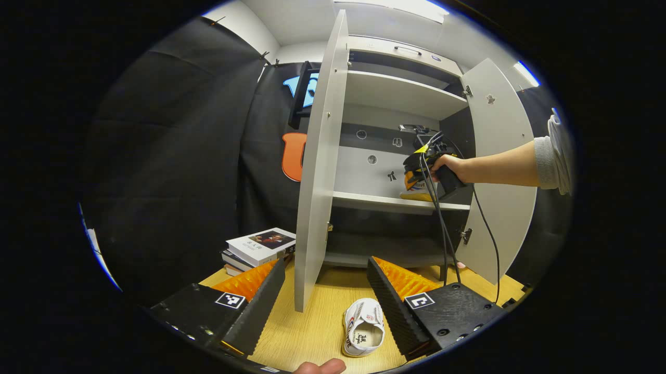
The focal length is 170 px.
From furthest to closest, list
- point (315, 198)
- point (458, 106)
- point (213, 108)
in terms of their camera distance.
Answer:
point (213, 108), point (458, 106), point (315, 198)

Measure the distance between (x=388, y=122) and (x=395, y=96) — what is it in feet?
0.488

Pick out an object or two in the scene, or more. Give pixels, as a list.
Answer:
- white shoe (363, 327)
- wooden floor (307, 332)

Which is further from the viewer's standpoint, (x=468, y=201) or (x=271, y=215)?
(x=271, y=215)

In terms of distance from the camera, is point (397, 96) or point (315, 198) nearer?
point (315, 198)

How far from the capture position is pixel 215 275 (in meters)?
0.359

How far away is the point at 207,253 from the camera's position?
613 mm

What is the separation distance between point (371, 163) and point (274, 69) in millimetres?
944

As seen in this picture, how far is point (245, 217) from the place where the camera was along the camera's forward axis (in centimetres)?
78.9

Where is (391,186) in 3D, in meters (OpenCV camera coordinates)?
(0.249, -0.006, 0.658)

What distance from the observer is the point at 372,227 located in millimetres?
624

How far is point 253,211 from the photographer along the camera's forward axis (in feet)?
2.579

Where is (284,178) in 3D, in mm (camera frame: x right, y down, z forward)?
(-223, -49, 771)

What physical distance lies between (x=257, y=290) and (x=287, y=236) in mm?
515

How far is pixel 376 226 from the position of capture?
2.044ft

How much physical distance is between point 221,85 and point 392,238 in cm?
111.7

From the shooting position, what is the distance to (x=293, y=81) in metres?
0.778

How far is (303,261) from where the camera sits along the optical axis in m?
0.174
